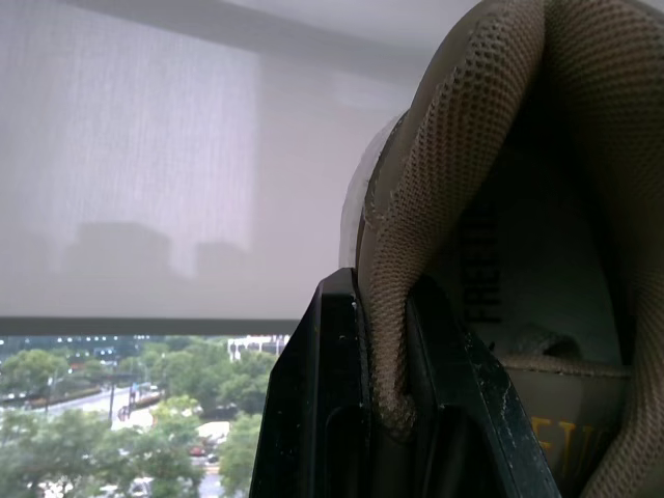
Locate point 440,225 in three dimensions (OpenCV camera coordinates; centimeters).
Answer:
(1.9, -0.4, 7.2)

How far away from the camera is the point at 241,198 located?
735 mm

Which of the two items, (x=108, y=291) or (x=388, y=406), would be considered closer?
(x=388, y=406)

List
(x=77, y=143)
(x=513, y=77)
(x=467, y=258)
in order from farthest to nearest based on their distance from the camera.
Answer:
(x=77, y=143)
(x=467, y=258)
(x=513, y=77)

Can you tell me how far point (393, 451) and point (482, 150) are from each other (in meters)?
0.052

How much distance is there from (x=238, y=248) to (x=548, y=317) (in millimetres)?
665

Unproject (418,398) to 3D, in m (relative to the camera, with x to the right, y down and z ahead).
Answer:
(0.014, 0.025, 0.067)

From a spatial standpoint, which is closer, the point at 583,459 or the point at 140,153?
the point at 583,459

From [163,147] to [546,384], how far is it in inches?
28.51

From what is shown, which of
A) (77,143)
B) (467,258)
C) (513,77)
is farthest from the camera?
(77,143)

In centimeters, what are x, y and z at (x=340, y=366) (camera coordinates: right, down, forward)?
(0.1, 1.9, 6.4)

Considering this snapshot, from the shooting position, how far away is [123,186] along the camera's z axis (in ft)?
2.215

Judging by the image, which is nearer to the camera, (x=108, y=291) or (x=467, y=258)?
(x=467, y=258)

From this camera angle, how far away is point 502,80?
63 millimetres

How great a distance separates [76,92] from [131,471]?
613mm

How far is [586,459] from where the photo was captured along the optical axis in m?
0.081

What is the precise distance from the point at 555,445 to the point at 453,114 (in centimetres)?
6.9

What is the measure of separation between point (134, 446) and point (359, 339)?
0.739 metres

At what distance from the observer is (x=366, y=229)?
3.03 inches

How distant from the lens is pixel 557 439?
3.25 inches

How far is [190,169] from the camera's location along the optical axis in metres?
0.708

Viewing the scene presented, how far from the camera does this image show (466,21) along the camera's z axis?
0.213 feet

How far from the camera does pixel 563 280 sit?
0.108 meters
